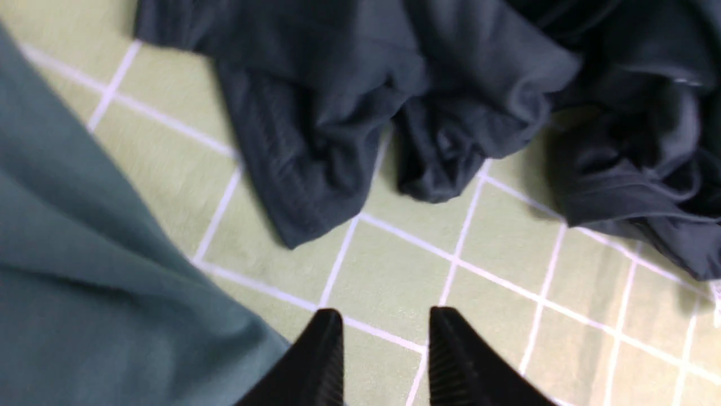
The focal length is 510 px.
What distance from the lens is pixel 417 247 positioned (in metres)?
0.206

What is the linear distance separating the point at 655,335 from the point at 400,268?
0.145 metres

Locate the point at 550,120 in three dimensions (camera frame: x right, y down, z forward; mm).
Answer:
(83, -43, 239)

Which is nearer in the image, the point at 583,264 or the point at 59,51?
the point at 59,51

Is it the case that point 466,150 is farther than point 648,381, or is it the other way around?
point 648,381

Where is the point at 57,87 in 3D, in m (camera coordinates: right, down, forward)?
(-0.102, -0.040, 0.166)

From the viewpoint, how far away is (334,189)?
0.187m

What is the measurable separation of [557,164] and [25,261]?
0.208m

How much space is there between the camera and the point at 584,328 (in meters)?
0.237

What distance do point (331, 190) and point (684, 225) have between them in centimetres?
16.2

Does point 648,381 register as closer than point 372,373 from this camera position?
No

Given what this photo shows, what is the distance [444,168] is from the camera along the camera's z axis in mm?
204

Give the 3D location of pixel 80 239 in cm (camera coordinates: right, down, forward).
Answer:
(-8.9, 0.8, 15.8)

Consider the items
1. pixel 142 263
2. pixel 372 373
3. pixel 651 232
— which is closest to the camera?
pixel 142 263

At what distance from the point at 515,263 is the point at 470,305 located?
0.030 meters

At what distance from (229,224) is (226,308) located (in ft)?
0.094

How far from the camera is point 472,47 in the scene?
0.165 metres

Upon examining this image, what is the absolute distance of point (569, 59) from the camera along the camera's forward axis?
0.587ft

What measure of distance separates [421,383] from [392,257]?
0.170 feet

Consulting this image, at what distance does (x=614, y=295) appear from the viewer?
0.247 metres

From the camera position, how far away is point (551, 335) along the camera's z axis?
0.752 feet

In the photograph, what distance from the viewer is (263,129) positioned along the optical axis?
0.180 metres

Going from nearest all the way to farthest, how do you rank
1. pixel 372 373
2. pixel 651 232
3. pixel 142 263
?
pixel 142 263
pixel 372 373
pixel 651 232
